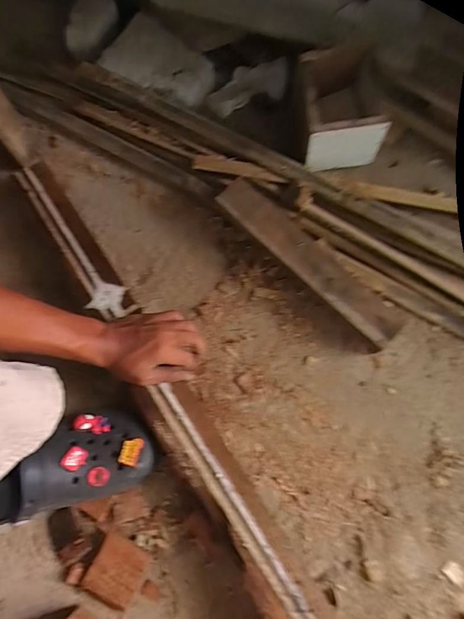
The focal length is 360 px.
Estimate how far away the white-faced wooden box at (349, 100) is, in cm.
62.6
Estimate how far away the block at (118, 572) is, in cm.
43.2
